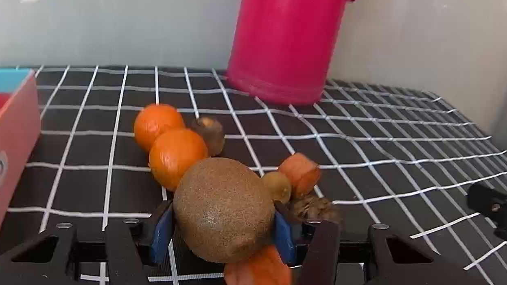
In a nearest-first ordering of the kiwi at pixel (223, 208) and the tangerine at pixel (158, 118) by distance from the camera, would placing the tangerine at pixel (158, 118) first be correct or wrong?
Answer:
Wrong
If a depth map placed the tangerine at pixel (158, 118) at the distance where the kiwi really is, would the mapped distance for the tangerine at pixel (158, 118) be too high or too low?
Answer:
Too low
